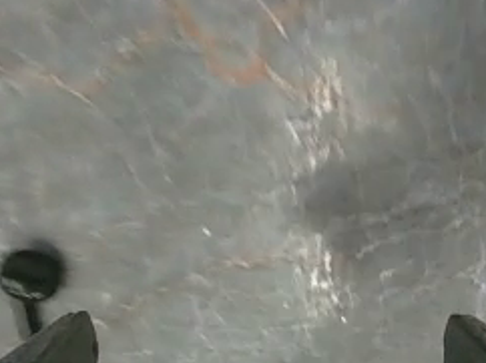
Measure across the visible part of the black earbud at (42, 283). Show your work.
Real size ≈ 1.7 cm
Endpoints: (11, 297), (66, 274)
Size in the image = √((66 - 11)² + (297 - 274)²) = 60 px
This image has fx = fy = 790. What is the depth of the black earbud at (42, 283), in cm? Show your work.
Depth = focal length × real size / size in the image = 790 × 1.7 / 60 = 22.4 cm
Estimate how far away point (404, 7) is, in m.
0.18
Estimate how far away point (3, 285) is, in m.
0.23
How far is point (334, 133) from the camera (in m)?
0.20
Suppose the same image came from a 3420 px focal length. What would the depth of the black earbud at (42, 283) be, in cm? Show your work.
Depth = focal length × real size / size in the image = 3420 × 1.7 / 60 = 96.9 cm
